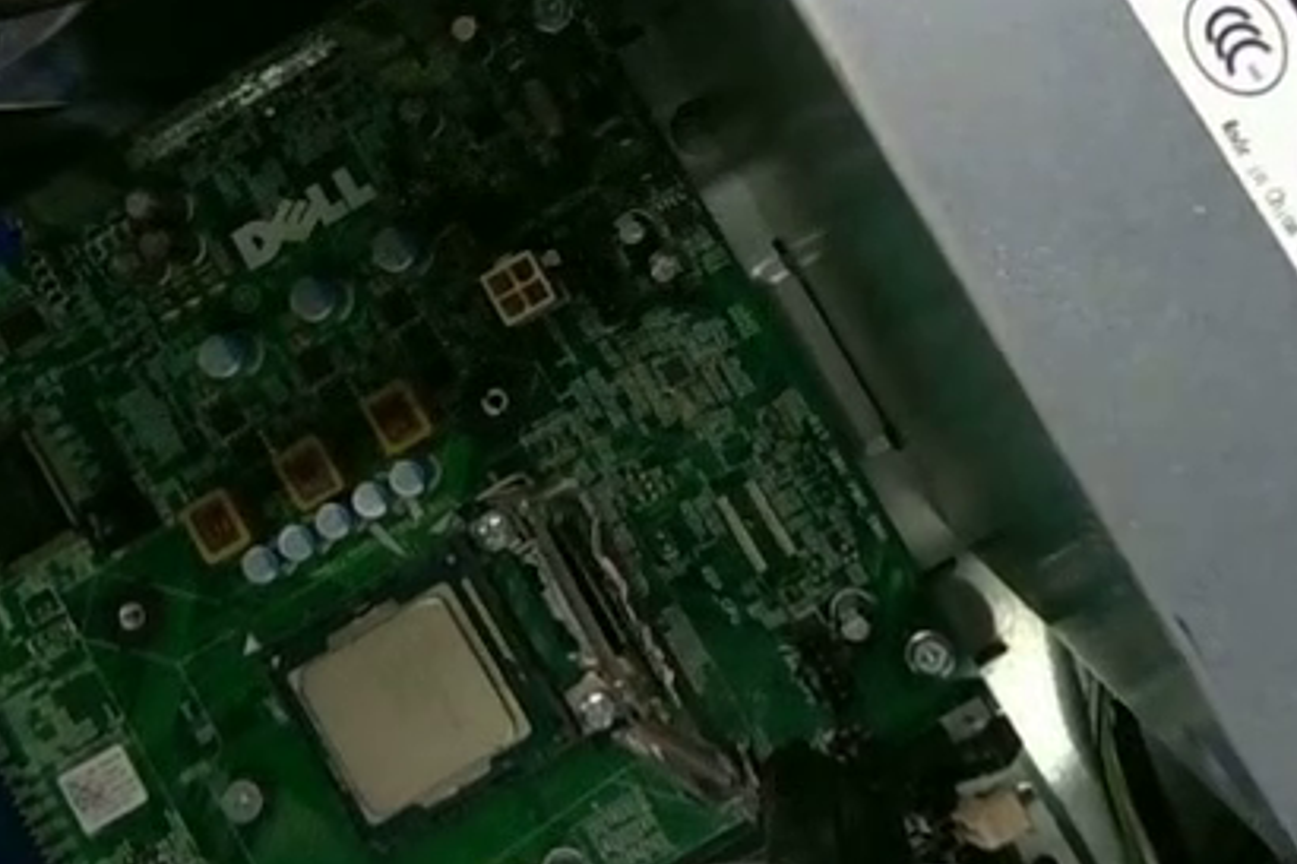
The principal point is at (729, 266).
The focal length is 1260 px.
(1) Write the position of the cpu relative to the camera as x, y, z, in centimetres, using the axes x right, y down, z forward.
Solution: [-5.7, 7.5, 21.6]
(2) What is the position of the grey power supply expressed in the camera frame? Axes: x right, y down, z forward. Answer in centimetres.
Solution: [3.4, -0.9, 8.2]
